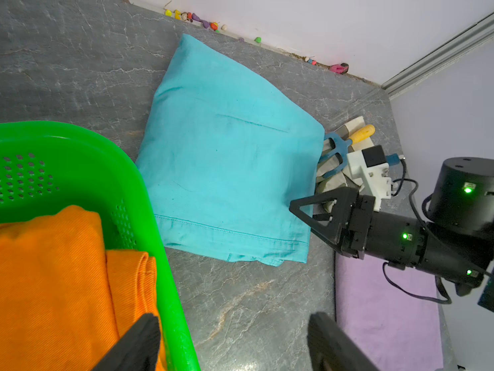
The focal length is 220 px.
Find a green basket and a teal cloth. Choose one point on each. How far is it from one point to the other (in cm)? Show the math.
Green basket: at (0, 172), depth ≈ 17.3 cm
Teal cloth: at (233, 143), depth ≈ 31.9 cm
Gap across the image ≈ 19.0 cm
Depth gap = 31.9 − 17.3 = 14.6 cm
Total distance = √(gap across the image² + depth gap²) = √(19.0² + 14.6²) = 24.0 cm
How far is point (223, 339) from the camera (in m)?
0.296
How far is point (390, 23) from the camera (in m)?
0.479
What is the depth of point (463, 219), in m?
0.217
